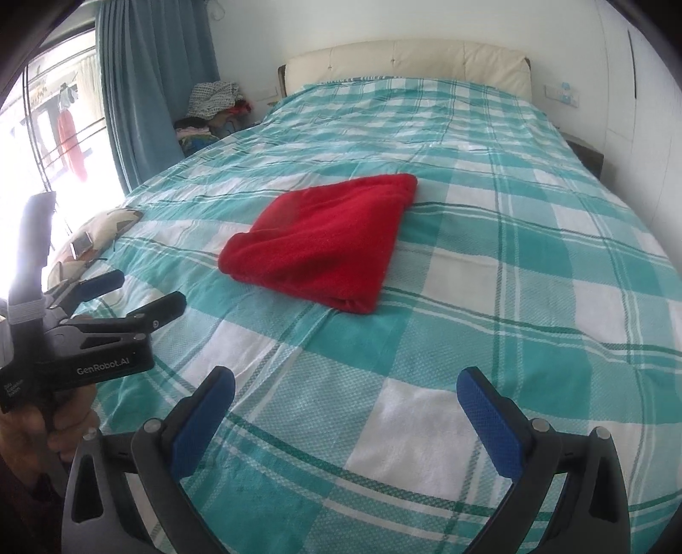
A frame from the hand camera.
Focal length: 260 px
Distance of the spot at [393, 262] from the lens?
Approximately 27.4 centimetres.
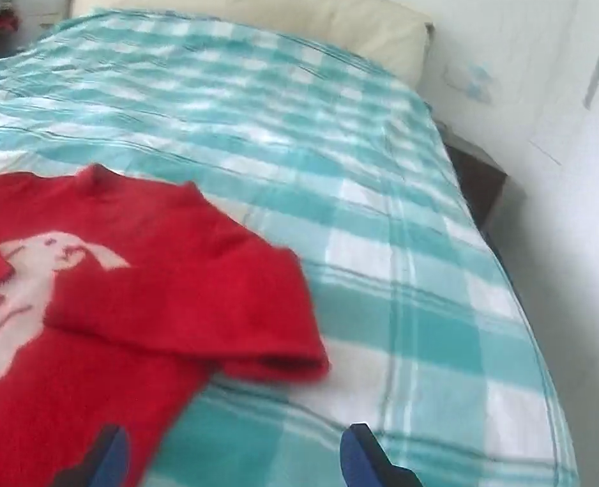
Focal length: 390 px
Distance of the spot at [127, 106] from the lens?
Approximately 79.7 centimetres.
